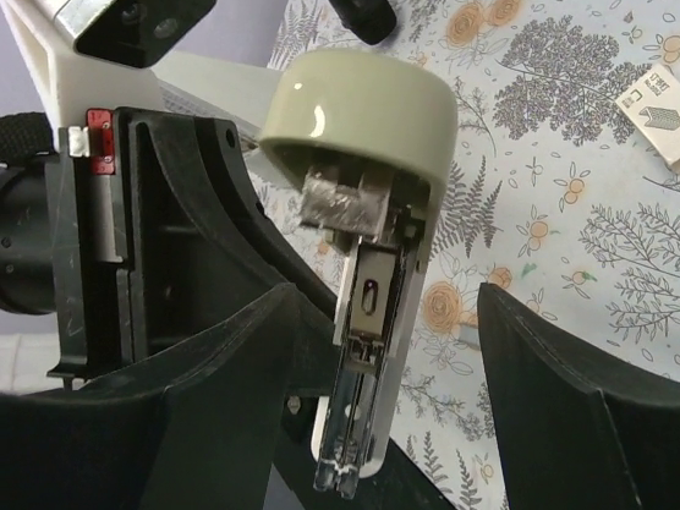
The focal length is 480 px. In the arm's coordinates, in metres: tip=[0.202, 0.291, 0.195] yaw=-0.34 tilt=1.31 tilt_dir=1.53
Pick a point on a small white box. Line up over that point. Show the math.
Small white box: at (658, 105)
Where the gripper would land: (387, 295)
Offset right in the image ≈ 0.040 m
Offset up in the image ≈ 0.119 m
Image right, in the arm's axes = (cos(yaw), sin(yaw)) = (cos(-0.34), sin(-0.34)) = (0.943, -0.333)
Image up, in the arm's axes = (-sin(yaw), cos(yaw)) = (0.333, 0.943)
Move = offset right * image right + offset up * image up = 0.040 * (0.943, -0.333) + 0.119 * (0.333, 0.943) = (0.077, 0.099) m
Goal = tip + move = (0.202, 0.291) + (0.077, 0.099) = (0.279, 0.390) m
Length of the move = sqrt(0.077^2 + 0.099^2) = 0.125 m
Lined up to begin with (within 0.02 m)? 0.125 >= 0.02, so no
